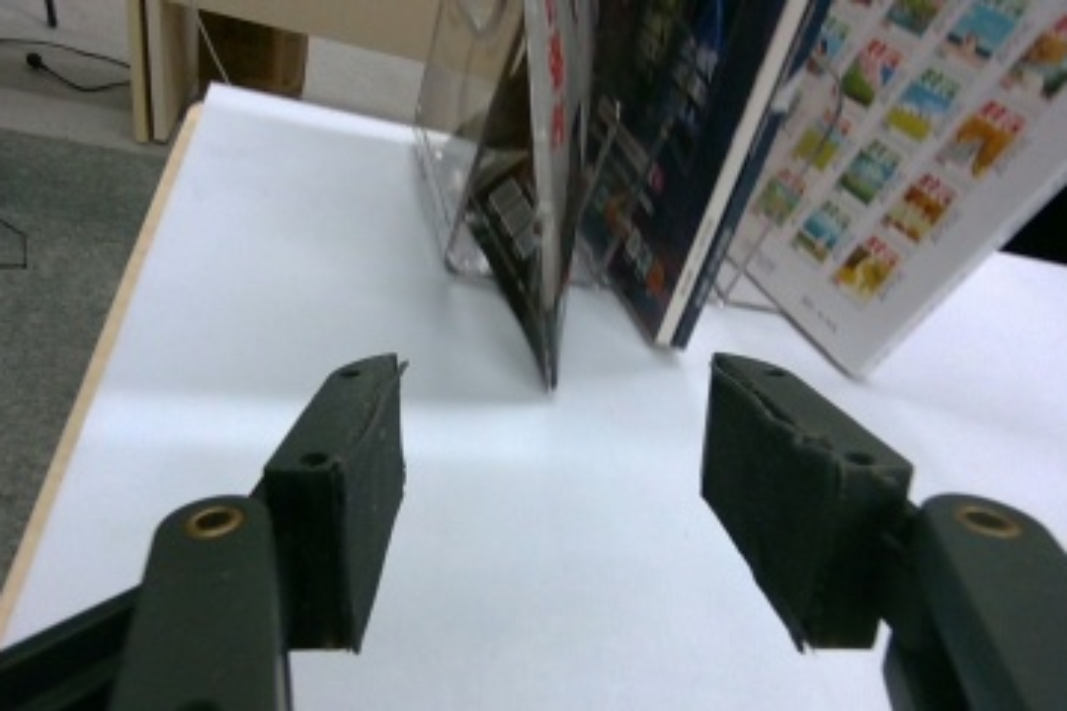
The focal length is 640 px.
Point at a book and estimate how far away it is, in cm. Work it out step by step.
Location: (917, 164)
Endpoints: (842, 54), (1011, 232)
Apparent size = sqrt((1011 - 842)**2 + (232 - 54)**2) = 245 px
True size ~ 12.4 cm
Distance from the camera = focal length * true size / apparent size = 640 * 12.4 / 245 = 32.4 cm
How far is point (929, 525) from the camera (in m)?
0.064
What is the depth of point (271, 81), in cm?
170.7
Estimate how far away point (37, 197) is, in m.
1.235
